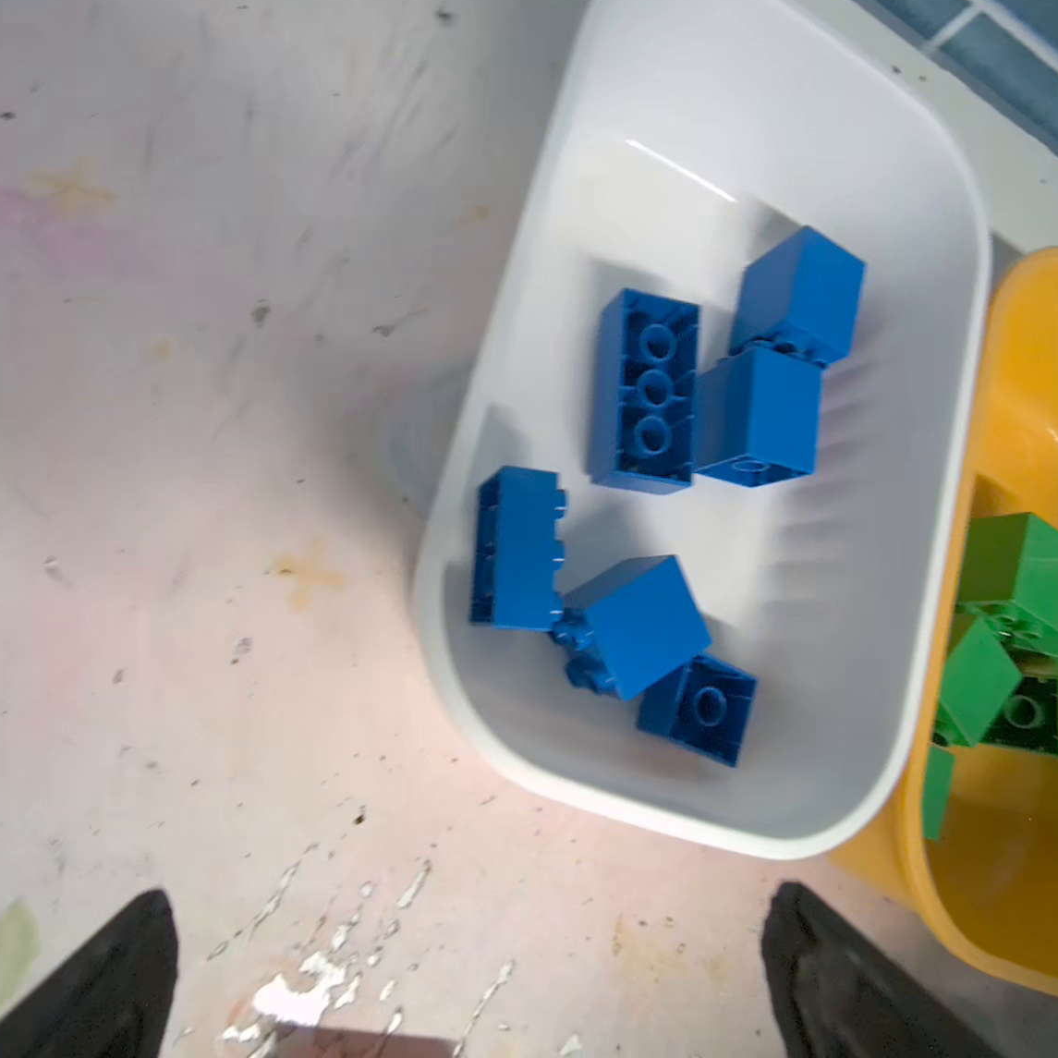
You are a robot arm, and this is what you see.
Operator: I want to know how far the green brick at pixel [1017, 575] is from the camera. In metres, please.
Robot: It's roughly 0.252 m from the lens.
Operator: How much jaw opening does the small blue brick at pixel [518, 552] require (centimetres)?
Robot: The small blue brick at pixel [518, 552]: about 3.0 cm.
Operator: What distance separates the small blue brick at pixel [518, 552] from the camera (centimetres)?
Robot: The depth is 19.4 cm.
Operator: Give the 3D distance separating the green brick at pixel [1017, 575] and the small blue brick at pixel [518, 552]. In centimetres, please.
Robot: It comes to 21.5 cm.
